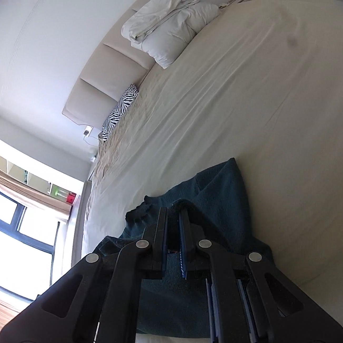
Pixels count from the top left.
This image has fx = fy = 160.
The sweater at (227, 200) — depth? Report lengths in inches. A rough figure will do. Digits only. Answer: 9
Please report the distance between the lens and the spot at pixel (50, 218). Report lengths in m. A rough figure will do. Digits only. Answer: 2.08
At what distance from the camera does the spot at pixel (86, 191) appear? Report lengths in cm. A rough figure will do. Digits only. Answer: 192
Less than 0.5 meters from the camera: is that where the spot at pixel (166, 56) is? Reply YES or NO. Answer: NO.
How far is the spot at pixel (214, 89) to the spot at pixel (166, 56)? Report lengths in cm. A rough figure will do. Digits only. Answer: 67
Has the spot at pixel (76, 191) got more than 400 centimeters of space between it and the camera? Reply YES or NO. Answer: NO.
